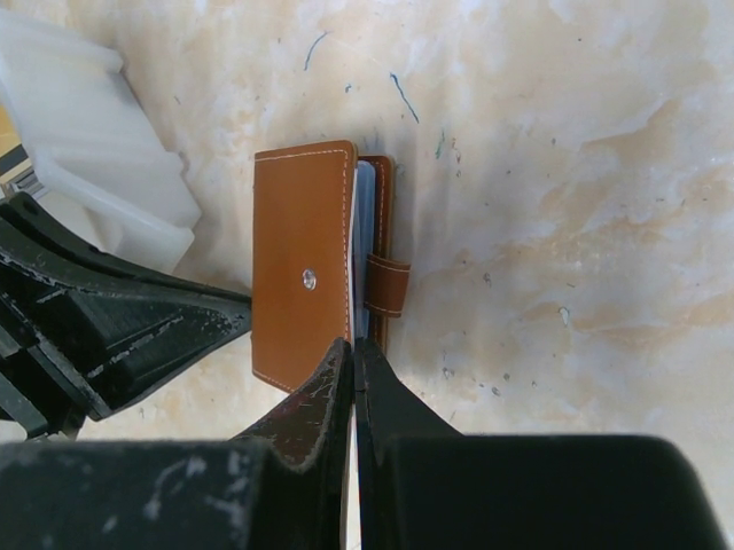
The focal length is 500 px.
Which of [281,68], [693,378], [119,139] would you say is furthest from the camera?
[119,139]

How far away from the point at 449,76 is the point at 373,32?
0.042 metres

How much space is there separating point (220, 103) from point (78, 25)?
167mm

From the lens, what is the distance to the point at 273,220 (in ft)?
0.722

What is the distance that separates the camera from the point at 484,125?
18.0 centimetres

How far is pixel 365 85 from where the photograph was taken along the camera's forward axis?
0.686 ft

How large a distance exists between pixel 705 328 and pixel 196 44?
0.887ft

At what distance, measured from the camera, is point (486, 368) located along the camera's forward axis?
0.188 meters

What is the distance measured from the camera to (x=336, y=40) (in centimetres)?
21.6

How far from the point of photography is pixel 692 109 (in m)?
0.143

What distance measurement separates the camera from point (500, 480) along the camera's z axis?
0.105ft

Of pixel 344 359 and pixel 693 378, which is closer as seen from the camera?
pixel 344 359

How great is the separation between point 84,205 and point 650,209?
23.9 cm

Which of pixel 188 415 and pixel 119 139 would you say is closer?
pixel 119 139

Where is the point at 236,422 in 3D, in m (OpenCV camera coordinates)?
(-0.073, 0.083, 0.279)

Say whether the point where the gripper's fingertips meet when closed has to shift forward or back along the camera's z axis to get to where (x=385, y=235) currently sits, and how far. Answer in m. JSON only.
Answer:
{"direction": "forward", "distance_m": 0.054}

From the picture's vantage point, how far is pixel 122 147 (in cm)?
25.7

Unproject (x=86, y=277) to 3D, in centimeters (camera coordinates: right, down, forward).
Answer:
(-11.7, 0.1, 20.6)

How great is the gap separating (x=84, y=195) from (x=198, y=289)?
0.065 m

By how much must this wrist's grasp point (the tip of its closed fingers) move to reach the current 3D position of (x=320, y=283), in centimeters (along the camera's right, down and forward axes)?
(-1.6, -1.8, 5.0)

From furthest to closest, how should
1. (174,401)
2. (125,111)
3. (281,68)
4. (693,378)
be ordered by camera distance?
(174,401) → (125,111) → (281,68) → (693,378)

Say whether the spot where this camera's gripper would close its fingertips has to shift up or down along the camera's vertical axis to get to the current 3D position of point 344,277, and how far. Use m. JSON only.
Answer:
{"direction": "up", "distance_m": 0.020}

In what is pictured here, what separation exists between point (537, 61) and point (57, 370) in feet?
0.725

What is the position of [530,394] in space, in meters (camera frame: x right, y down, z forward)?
(0.059, 0.043, 0.179)

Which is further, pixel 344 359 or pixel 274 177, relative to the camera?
pixel 274 177

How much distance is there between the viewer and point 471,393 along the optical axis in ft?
0.632

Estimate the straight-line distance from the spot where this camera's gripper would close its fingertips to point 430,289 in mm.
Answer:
60
